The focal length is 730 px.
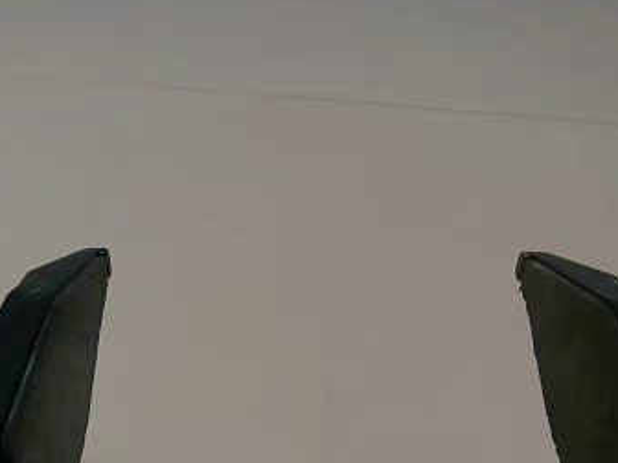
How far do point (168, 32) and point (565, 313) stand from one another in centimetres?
49.0

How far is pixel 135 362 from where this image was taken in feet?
0.778

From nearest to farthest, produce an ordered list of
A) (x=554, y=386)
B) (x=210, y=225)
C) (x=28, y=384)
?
1. (x=28, y=384)
2. (x=554, y=386)
3. (x=210, y=225)

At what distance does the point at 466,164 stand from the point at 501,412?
0.182 meters

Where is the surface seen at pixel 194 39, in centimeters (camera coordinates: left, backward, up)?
(8.8, -54.1, 14.6)

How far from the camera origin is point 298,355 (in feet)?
0.818

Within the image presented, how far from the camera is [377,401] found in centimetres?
23.5

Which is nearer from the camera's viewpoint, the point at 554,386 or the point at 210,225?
the point at 554,386

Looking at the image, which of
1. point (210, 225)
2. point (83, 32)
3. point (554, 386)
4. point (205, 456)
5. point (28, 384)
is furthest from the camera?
point (83, 32)

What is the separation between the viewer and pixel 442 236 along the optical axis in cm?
32.6

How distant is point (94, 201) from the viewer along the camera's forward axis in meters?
0.323

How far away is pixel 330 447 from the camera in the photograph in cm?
21.6

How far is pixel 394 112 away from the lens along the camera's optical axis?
1.467 feet

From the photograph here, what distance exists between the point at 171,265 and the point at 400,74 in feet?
0.917

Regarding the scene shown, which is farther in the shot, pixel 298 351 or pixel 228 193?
pixel 228 193

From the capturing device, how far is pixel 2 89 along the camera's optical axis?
0.424 metres

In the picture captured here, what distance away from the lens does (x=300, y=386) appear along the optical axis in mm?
237

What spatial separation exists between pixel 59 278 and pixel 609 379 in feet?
0.244

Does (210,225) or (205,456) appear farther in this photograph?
(210,225)

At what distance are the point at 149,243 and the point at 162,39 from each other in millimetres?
283

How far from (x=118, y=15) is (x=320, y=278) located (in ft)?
1.261

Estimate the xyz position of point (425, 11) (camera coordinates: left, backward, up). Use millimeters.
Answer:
(-106, -664, 201)

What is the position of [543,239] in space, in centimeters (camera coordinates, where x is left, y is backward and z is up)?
(-10.4, -33.3, -0.3)
